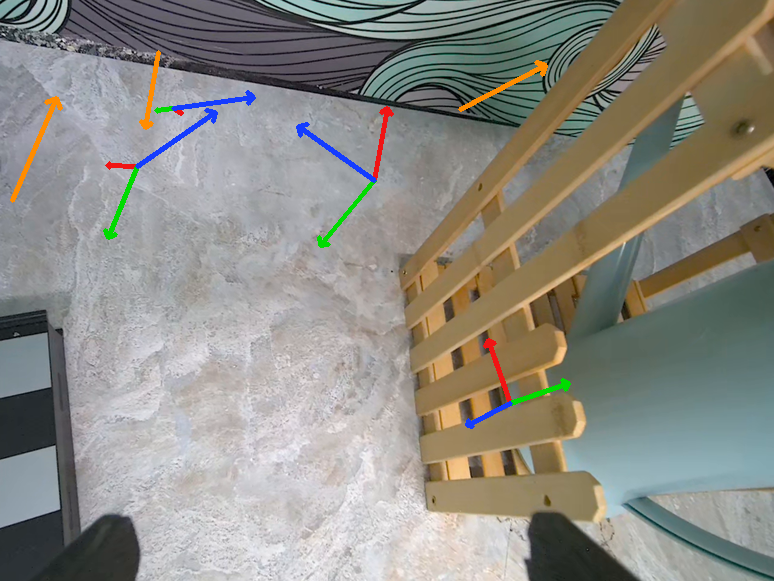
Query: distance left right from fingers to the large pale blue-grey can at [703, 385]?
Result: 8.0 inches to the right
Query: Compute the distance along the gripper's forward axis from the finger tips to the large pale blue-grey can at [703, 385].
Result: 4.6 inches
